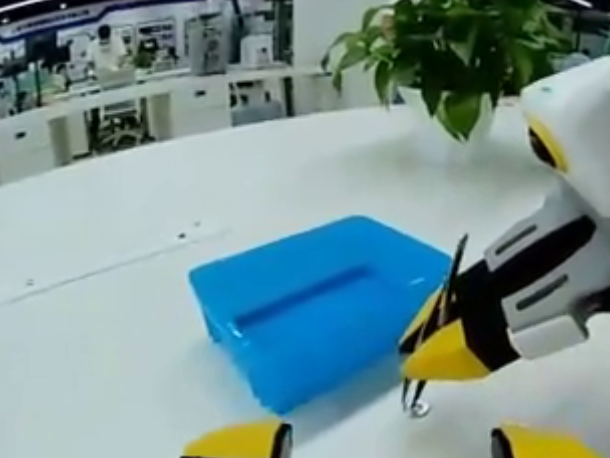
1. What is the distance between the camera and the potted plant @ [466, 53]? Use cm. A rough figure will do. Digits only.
49
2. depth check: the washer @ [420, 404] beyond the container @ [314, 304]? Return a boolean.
False
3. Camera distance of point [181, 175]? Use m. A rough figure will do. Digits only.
0.71
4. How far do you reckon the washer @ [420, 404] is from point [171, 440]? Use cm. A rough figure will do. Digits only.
16
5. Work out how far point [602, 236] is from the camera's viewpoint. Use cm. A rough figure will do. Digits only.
14
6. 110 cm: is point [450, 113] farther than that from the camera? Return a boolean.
False
